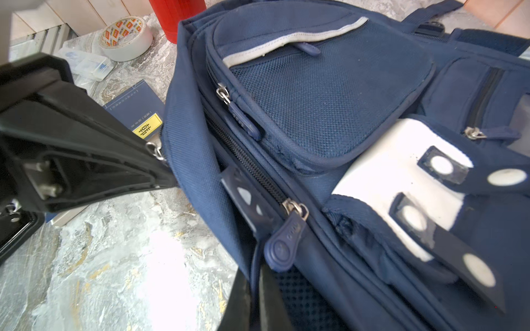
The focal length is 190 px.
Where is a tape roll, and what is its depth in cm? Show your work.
Position in the image: (126, 39)
Edge pixels: (103, 51), (148, 28)
Size in pixels = sqrt((148 - 103)**2 + (51 - 28)**2) = 51 px
Actual size ~ 8.9 cm
Depth = focal length * actual size / size in pixels = 190 * 8.9 / 51 = 33.2 cm
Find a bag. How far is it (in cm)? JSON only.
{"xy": [389, 235], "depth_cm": 9.8}
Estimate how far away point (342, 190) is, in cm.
11.2
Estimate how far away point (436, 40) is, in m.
0.211
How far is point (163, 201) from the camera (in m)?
0.223
